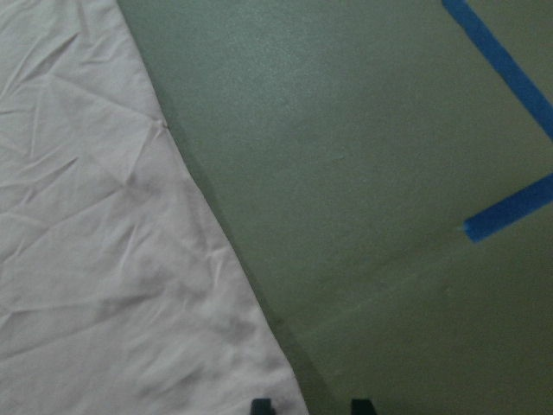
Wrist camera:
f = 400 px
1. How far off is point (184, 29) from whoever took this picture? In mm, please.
213 mm.
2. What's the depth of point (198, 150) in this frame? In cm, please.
19.3 cm.
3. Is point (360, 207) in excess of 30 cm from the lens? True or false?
False.
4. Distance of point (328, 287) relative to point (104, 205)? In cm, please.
11.2 cm.
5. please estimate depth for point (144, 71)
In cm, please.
20.8 cm.
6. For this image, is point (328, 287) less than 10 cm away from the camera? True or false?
False.
